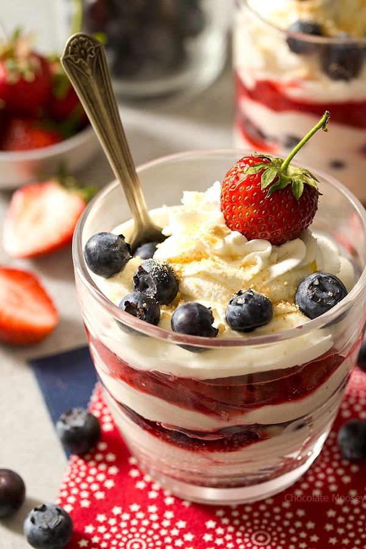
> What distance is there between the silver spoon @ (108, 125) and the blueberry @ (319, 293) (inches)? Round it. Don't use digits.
Four inches.
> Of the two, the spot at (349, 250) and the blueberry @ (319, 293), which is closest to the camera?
The blueberry @ (319, 293).
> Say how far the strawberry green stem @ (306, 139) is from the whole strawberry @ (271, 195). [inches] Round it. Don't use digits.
One inch.
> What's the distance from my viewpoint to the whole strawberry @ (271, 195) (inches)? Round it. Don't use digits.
Fourteen inches.
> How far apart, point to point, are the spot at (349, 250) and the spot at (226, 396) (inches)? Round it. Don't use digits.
Four inches.
